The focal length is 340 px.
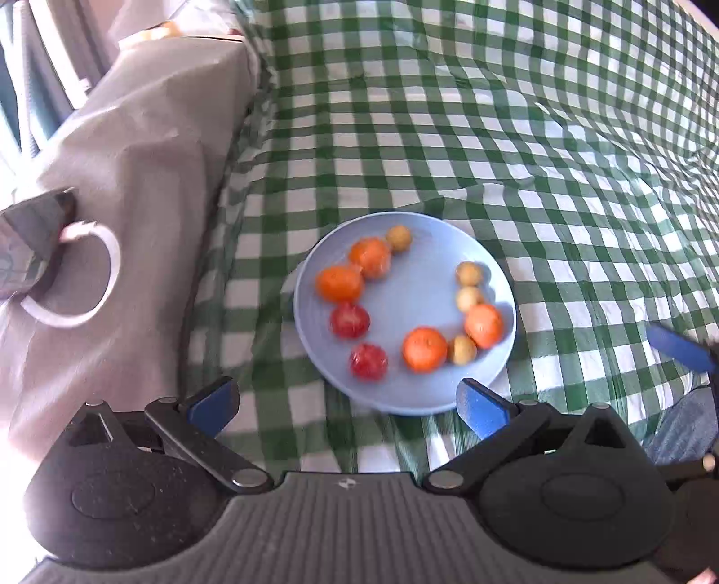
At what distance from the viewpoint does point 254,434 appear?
0.24m

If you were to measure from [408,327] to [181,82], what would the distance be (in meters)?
0.33

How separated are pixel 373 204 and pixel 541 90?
45.9 centimetres

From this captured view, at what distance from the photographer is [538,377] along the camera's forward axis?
276mm

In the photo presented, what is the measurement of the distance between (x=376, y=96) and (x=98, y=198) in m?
0.45

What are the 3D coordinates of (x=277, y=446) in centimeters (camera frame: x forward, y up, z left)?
(24.1, -11.5, 5.7)

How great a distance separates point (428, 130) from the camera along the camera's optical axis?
0.45 metres

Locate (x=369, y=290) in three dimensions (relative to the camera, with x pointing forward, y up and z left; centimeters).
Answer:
(31.0, 0.9, -1.8)

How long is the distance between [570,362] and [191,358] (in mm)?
354

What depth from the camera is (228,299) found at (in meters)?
0.30

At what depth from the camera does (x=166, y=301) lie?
0.20 m

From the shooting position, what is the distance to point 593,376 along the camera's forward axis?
0.27 metres

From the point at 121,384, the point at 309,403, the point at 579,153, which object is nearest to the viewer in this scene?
the point at 121,384

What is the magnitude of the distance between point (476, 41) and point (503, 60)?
0.07m

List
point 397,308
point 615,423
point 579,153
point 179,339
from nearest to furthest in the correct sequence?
point 615,423, point 179,339, point 397,308, point 579,153

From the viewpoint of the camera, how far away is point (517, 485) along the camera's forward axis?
0.176 ft

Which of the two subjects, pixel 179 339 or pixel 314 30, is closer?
pixel 179 339

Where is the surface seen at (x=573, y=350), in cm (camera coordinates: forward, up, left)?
(28.6, -5.2, -23.0)

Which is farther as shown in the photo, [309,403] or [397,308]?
[397,308]

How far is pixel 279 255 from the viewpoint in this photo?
335 mm

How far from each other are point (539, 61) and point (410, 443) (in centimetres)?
68.3

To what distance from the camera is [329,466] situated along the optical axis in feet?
0.78

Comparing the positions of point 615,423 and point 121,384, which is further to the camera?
point 121,384
